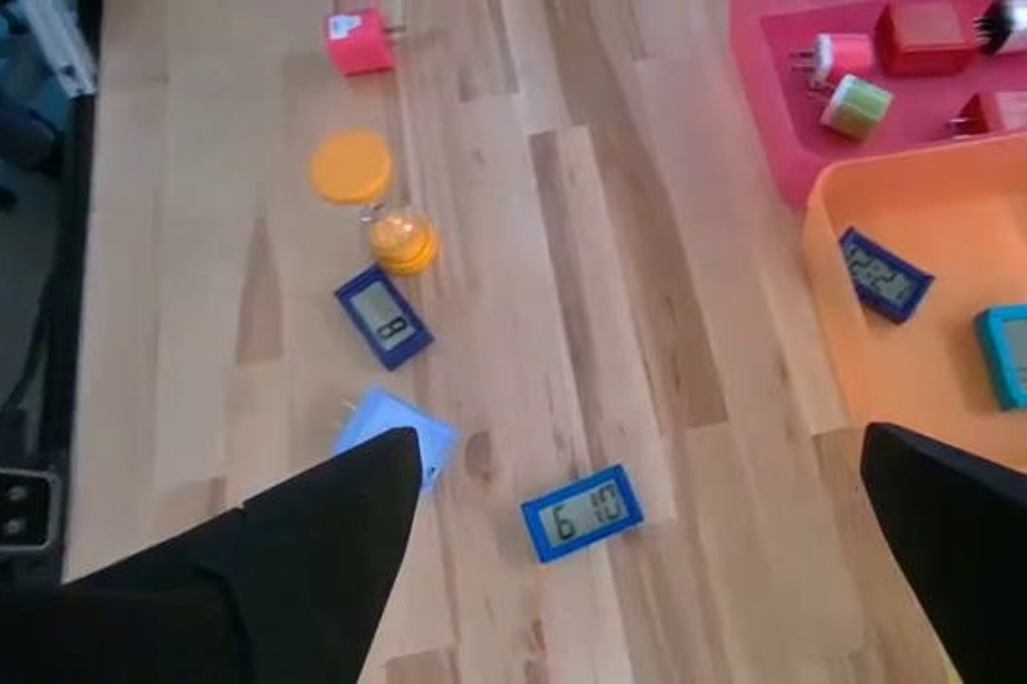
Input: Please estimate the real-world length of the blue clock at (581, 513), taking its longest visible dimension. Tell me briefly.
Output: Looks like 0.062 metres.
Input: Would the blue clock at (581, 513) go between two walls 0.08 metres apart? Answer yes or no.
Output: yes
